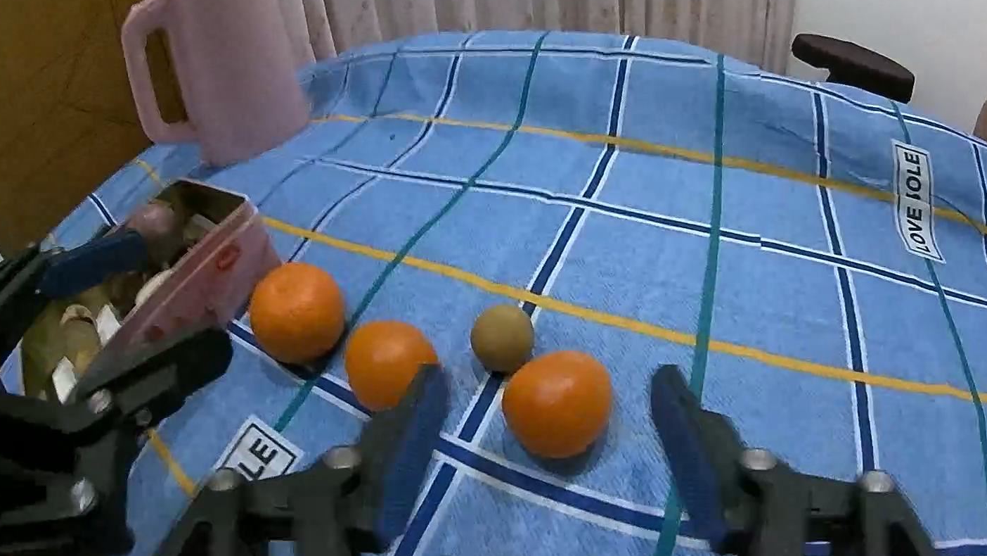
I'm wondering whether the small round olive-brown fruit at pixel x=500, y=333 is less wide than 4 cm. Yes or no?
Answer: Yes
distance from camera to the tall pink jug? A rough figure will do.
Answer: 28 cm
How far apart, point to point, are the small round olive-brown fruit at pixel x=500, y=333 and the tall pink jug at pixel x=223, y=22? A rough figure will do.
Answer: 40 cm
